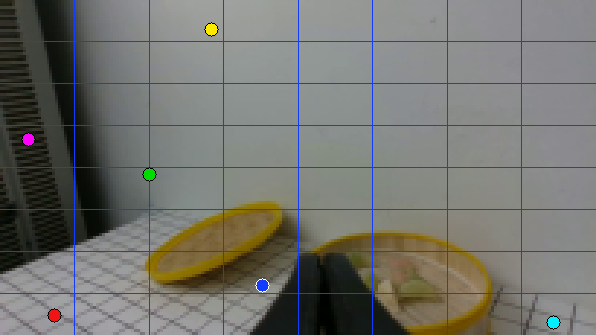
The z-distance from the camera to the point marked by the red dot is 635 mm.
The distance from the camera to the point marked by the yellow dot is 798 mm.
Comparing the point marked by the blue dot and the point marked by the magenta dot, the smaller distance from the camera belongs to the point marked by the blue dot.
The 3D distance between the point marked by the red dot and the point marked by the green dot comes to 458 mm.
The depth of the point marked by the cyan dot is 573 mm.
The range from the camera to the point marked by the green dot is 1042 mm.
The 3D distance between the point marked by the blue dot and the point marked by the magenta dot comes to 1115 mm.
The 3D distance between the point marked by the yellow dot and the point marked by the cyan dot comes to 729 mm.
